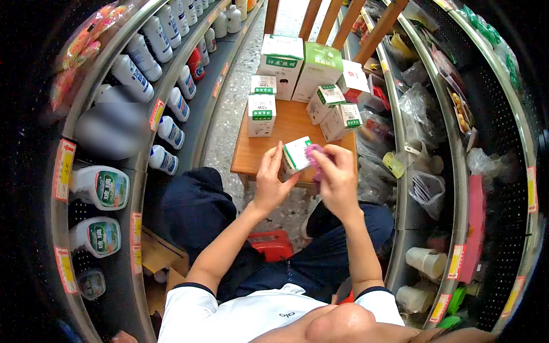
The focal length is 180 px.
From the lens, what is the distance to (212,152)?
0.86 metres

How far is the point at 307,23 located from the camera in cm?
33.9

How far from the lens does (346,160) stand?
293 mm

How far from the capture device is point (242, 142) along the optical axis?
0.47 metres

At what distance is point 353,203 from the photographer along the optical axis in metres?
0.29

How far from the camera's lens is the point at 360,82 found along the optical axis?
0.40 m

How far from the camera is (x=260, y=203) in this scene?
1.184 ft

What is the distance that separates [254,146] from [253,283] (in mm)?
369

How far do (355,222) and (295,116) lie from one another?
1.172 feet

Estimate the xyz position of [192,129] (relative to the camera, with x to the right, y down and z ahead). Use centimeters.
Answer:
(-42.8, -21.3, 73.3)

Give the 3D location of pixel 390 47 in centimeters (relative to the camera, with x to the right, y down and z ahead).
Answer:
(58.0, -67.9, 62.4)

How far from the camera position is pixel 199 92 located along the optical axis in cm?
77.1

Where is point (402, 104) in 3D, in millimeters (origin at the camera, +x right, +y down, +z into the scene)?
(481, -280, 543)

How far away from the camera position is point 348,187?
282 mm
